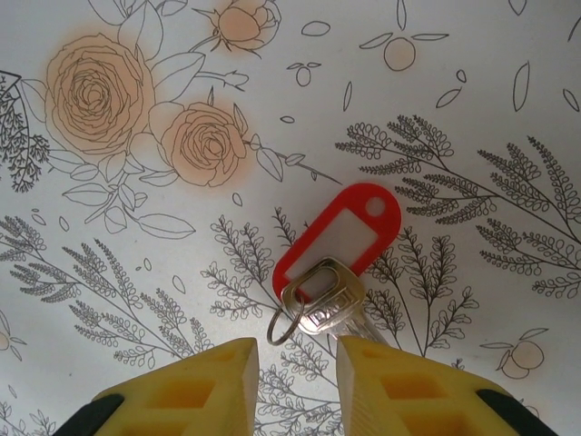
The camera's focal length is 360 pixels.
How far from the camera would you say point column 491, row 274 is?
Roughly 10.7 cm.
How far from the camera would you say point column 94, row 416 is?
Roughly 5.7 cm.
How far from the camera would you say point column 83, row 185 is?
Roughly 12.3 cm.
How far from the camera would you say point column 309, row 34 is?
Roughly 10.5 cm.
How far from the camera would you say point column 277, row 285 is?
Roughly 11.6 cm.
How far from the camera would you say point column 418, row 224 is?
Roughly 10.8 cm.
